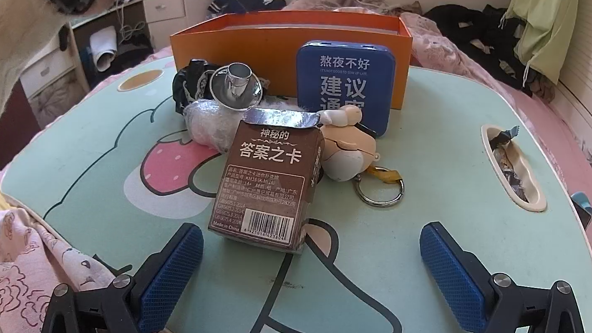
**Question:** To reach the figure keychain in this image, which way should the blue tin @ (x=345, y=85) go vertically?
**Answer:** down

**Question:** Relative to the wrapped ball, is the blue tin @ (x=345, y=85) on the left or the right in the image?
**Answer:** right

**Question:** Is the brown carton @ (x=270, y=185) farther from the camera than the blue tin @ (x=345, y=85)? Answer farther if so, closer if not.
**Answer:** closer

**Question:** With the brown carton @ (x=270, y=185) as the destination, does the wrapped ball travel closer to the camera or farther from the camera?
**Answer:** closer

